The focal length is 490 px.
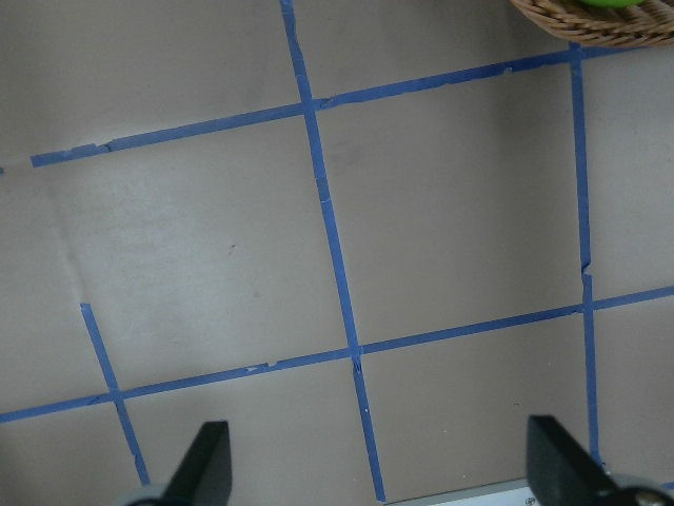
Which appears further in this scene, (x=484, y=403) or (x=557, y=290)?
(x=484, y=403)

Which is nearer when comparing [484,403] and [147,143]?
[147,143]

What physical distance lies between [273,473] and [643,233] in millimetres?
448

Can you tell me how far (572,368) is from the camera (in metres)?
0.505

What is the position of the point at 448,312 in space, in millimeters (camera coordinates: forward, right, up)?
(483, 107, -59)

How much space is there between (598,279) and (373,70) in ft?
0.971

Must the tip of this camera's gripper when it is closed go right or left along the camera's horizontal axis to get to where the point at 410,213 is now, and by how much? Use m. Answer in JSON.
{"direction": "right", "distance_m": 0.054}

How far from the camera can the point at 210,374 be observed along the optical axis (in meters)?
0.493

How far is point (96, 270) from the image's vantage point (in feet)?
1.508

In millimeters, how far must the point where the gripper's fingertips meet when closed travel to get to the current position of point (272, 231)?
314

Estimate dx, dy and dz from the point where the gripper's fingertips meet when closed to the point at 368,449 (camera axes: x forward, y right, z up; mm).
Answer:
(363, 19, -152)

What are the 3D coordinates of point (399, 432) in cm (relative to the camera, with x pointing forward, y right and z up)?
(51.9, 6.4, -19.0)

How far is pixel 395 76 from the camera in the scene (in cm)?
42.1

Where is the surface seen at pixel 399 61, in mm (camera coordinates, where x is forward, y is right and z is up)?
(418, 52, 163)

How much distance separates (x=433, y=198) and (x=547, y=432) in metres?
0.335

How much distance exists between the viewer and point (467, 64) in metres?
0.421

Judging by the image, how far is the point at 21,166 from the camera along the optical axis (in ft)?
1.416

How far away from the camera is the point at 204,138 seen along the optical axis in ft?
1.411

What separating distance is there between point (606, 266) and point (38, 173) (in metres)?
0.535

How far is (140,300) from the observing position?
0.469 meters

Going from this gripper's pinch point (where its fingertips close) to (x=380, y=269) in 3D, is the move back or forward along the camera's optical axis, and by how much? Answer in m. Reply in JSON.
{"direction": "forward", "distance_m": 0.308}

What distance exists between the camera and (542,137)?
44.0 cm

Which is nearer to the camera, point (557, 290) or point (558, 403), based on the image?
point (557, 290)

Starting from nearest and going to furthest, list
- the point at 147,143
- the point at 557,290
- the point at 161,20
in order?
the point at 161,20 → the point at 147,143 → the point at 557,290

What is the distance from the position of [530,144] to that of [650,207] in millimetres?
134

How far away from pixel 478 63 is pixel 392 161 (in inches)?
4.33

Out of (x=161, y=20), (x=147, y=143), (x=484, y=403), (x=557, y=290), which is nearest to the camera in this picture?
(x=161, y=20)
